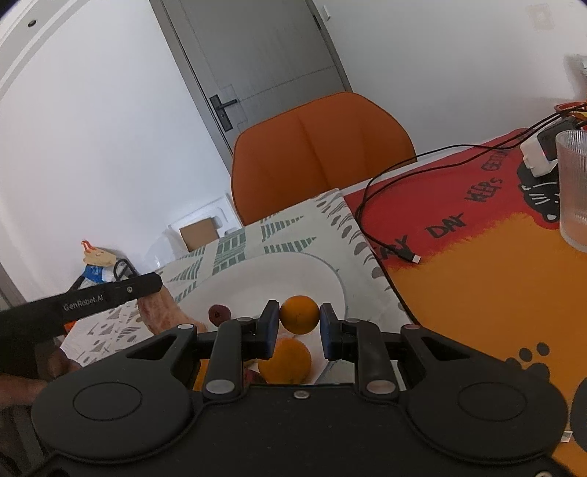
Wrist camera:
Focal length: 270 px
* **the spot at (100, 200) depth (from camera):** 5 ft
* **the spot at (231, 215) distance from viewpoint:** 5 ft
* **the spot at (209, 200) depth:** 5 ft
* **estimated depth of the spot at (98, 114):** 4 ft
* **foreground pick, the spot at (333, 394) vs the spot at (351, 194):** the spot at (333, 394)
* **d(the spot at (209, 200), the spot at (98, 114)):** 3 ft
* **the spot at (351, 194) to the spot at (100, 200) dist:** 6 ft
